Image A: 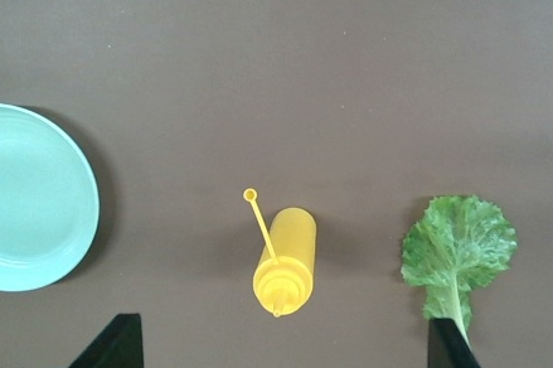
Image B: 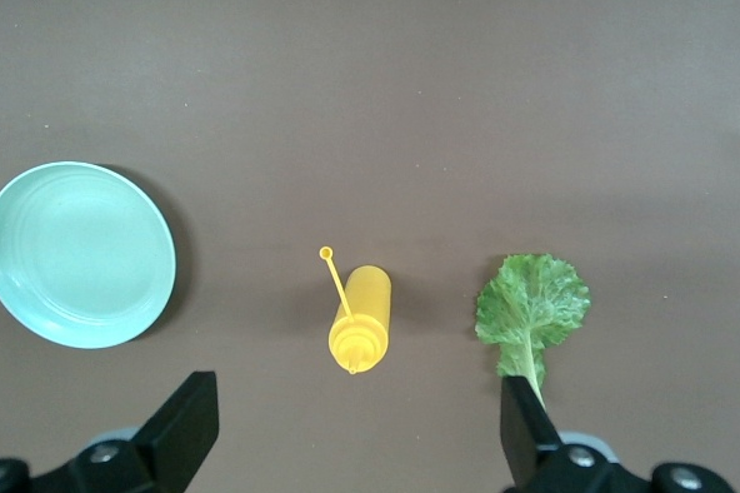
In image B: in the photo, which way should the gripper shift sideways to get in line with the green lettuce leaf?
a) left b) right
b) right
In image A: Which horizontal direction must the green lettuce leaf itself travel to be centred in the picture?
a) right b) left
b) left
